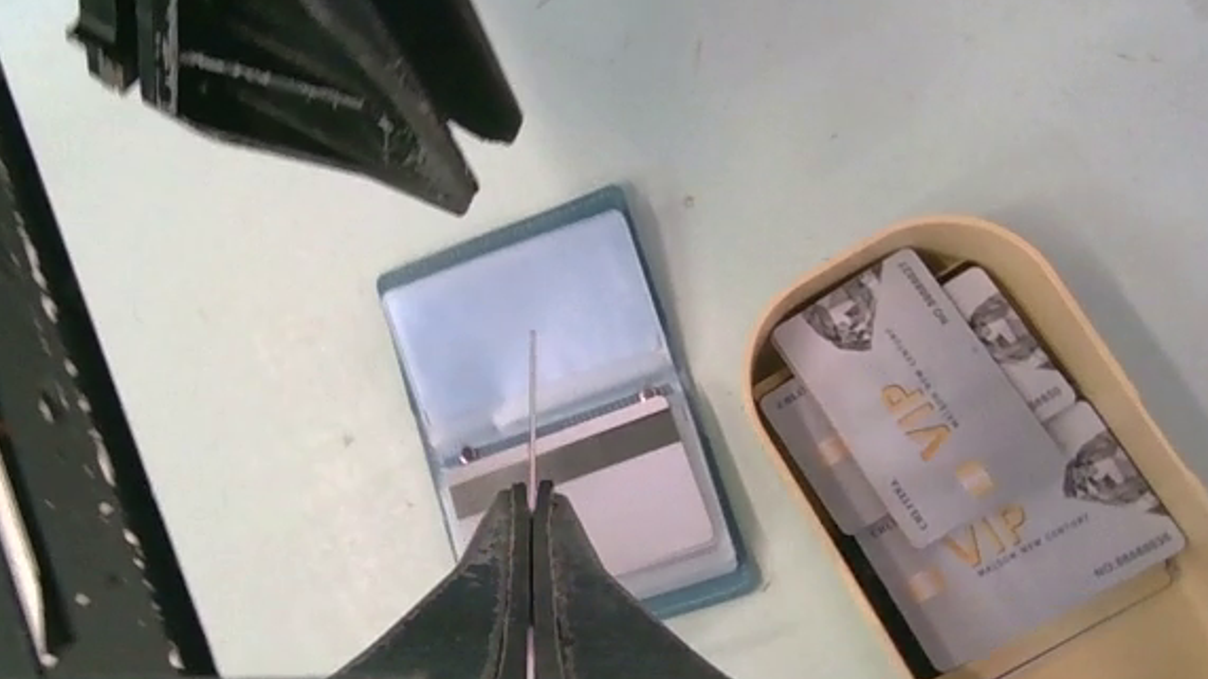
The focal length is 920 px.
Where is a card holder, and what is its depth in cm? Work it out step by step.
Location: (548, 278)
Edge pixels: (432, 473), (690, 385)
Size in pixels = sqrt((690 - 432)**2 + (473 - 385)**2) = 273 px
Actual size ~ 10.2 cm
Depth = focal length * actual size / size in pixels = 920 * 10.2 / 273 = 34.4 cm
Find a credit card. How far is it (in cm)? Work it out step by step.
Location: (1039, 555)
Edge pixels: (904, 614), (1139, 472)
Size in pixels = sqrt((1139 - 904)**2 + (614 - 472)**2) = 275 px
Actual size ~ 8.5 cm
Depth = focal length * actual size / size in pixels = 920 * 8.5 / 275 = 28.4 cm
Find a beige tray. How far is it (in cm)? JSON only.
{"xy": [1202, 658], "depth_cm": 28.4}
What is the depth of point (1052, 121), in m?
0.321
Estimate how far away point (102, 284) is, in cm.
39.7
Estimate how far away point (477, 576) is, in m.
0.105
